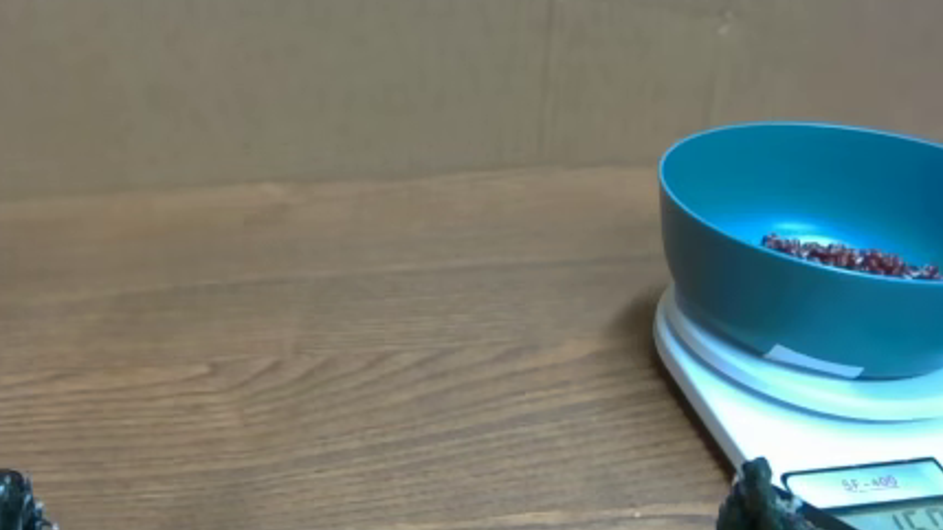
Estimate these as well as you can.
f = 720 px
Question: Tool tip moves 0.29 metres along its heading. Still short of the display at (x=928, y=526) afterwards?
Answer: Nope

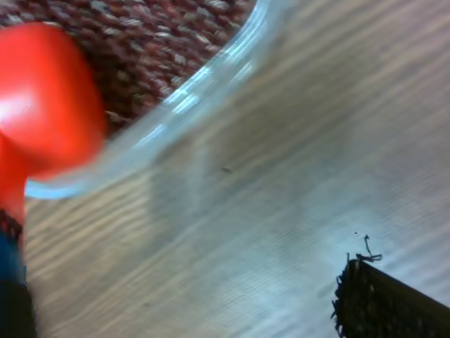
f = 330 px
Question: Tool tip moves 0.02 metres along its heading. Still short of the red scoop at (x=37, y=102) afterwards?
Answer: Yep

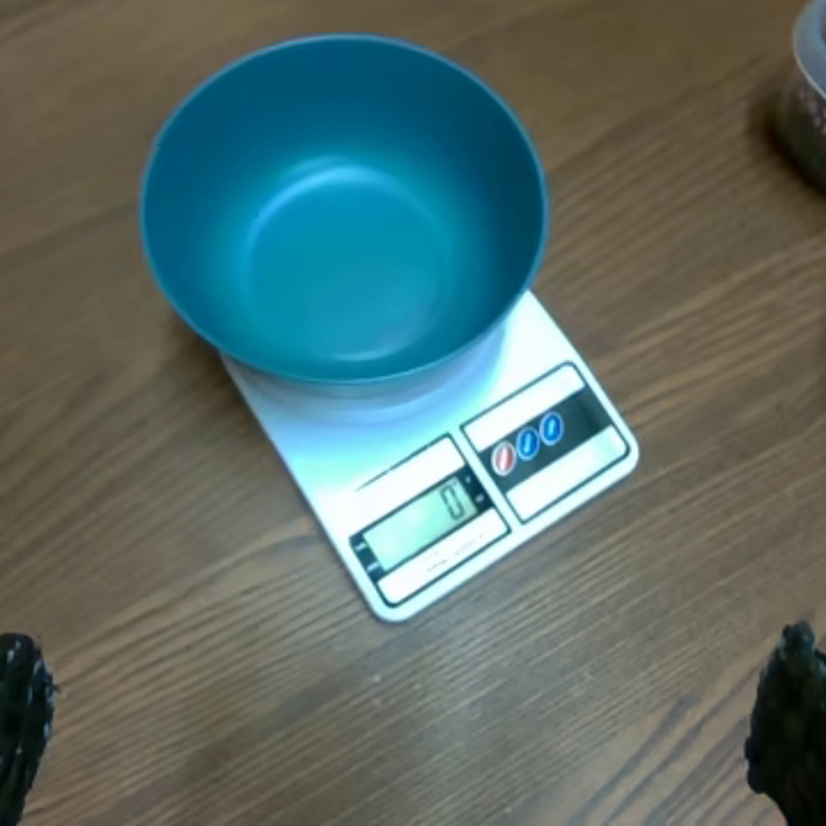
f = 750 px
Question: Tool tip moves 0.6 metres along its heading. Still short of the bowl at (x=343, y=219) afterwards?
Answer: Nope

